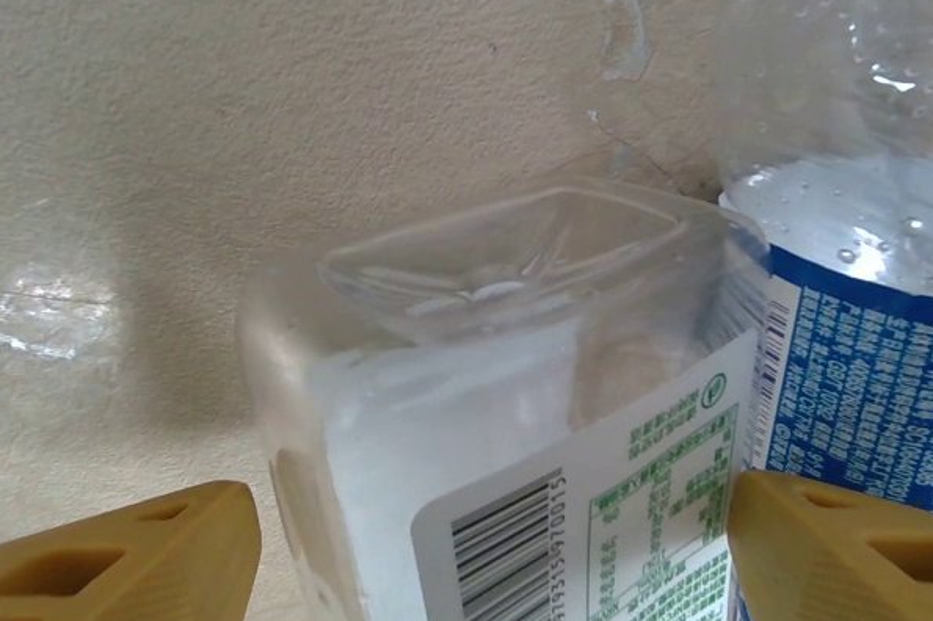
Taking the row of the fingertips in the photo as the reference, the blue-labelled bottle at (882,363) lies above it.
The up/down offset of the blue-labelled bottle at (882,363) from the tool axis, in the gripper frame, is 3 cm up.
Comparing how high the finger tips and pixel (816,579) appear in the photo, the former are higher.
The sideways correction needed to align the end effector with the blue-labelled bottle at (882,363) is 5 cm right.
